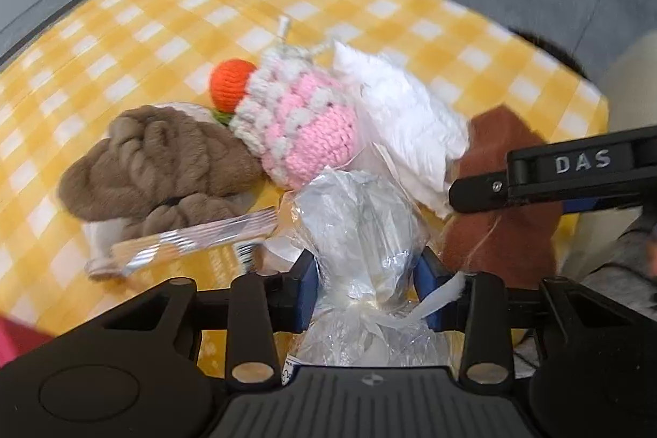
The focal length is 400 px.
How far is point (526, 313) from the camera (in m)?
0.085
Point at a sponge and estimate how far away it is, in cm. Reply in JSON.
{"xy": [504, 227], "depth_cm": 18.2}
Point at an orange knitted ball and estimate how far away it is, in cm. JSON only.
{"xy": [231, 85], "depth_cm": 26.9}
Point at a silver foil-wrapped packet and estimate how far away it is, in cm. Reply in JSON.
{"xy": [183, 243], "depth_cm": 16.0}
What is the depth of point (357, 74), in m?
0.246
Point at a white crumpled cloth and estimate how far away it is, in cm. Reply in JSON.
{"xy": [408, 114], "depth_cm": 23.5}
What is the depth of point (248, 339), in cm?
6.8
